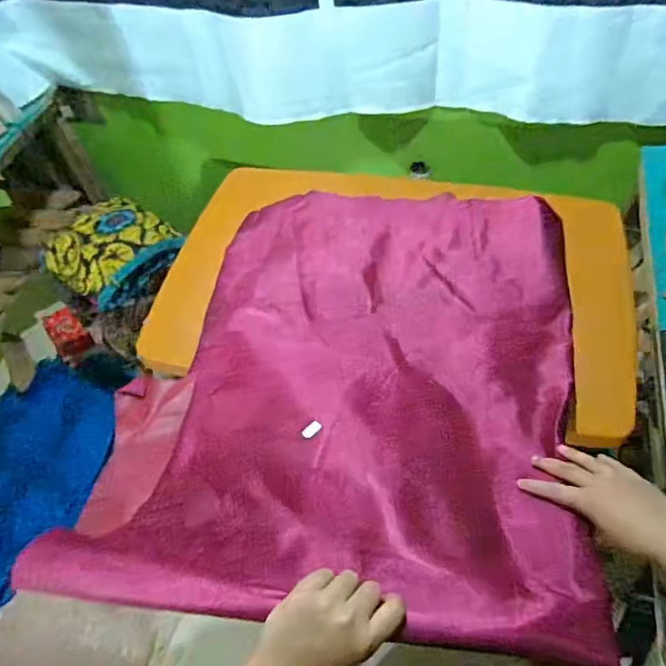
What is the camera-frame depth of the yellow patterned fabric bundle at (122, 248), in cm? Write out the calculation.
Edges: (54, 230), (153, 293)
Actual size across the line of sight ≈ 27.4 cm
Size in pixels = √((153 − 54)² + (293 − 230)²) = 117 px
Focal length ≈ 510 px
Distance = focal length × actual size ÷ size in pixels = 510 × 27.4 ÷ 117 = 119.4 cm
